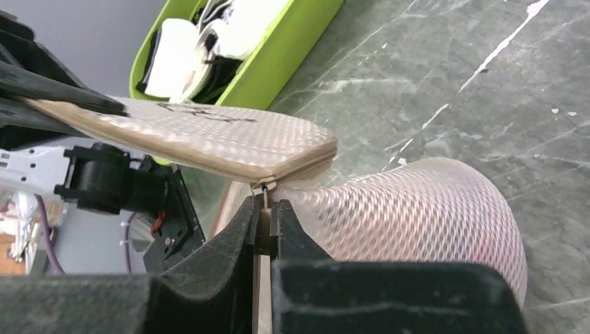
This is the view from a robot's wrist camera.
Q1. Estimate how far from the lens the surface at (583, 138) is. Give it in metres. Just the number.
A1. 0.273

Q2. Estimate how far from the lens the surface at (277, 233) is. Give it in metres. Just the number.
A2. 0.103

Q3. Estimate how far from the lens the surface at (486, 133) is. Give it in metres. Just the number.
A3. 0.316

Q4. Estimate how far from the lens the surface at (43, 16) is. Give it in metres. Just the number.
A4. 0.621

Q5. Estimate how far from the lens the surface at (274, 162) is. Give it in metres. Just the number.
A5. 0.150

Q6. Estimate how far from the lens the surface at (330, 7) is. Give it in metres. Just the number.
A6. 0.440

